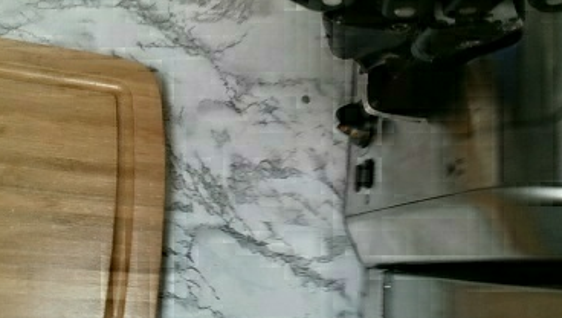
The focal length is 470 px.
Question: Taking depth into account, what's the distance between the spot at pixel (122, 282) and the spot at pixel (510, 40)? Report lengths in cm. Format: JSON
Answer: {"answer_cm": 22.1}

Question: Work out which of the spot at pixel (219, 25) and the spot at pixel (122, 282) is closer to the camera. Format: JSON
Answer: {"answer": "spot at pixel (122, 282)"}

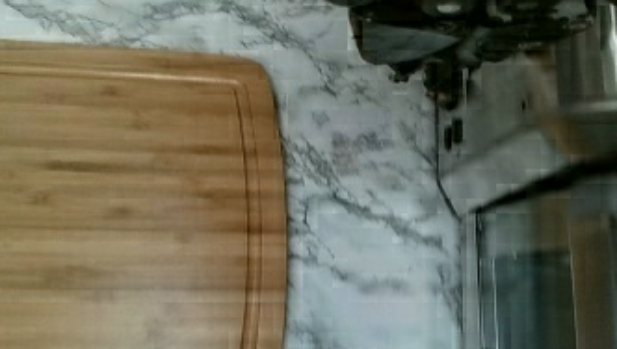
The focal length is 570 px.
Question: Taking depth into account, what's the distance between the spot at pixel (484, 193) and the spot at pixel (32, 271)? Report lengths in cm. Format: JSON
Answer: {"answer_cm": 27.8}

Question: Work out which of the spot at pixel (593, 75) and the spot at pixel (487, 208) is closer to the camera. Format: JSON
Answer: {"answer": "spot at pixel (593, 75)"}

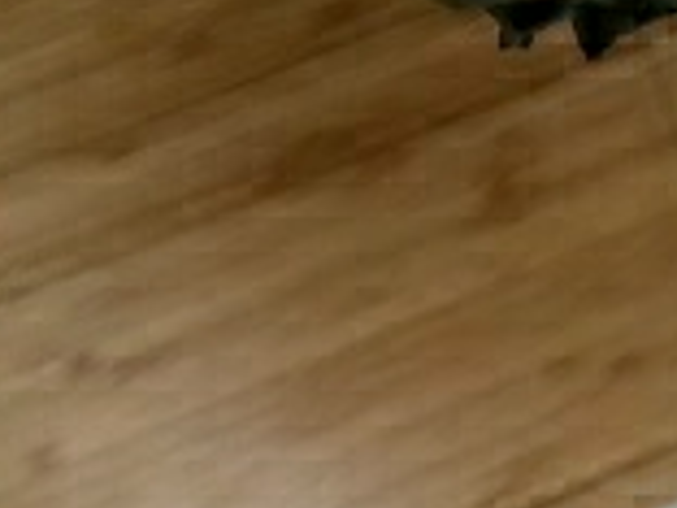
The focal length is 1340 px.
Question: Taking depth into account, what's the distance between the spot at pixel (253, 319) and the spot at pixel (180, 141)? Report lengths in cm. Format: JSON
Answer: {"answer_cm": 6.1}

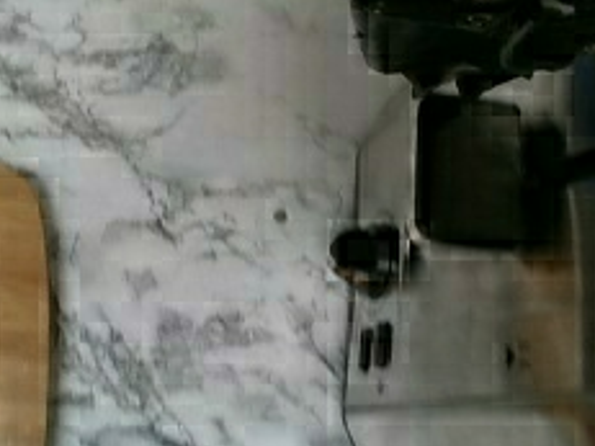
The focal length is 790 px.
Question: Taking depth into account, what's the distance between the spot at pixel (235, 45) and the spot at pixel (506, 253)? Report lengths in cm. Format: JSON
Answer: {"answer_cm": 19.1}

